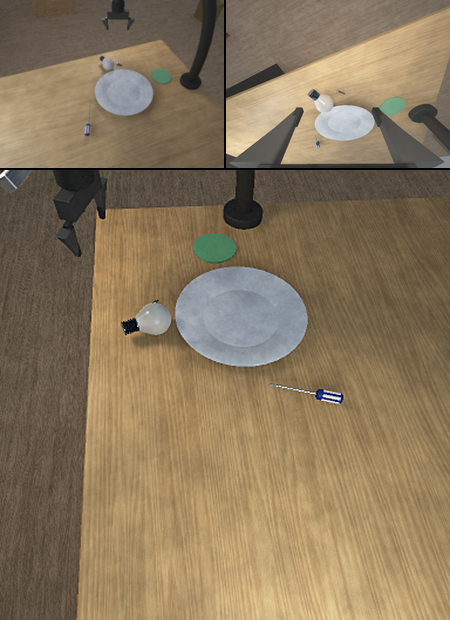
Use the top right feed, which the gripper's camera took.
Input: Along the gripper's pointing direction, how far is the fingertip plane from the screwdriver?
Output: 13.0 cm
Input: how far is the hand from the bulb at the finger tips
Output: 14.1 cm
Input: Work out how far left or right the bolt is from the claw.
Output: 0.9 cm to the right
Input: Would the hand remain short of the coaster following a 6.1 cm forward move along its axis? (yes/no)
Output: yes
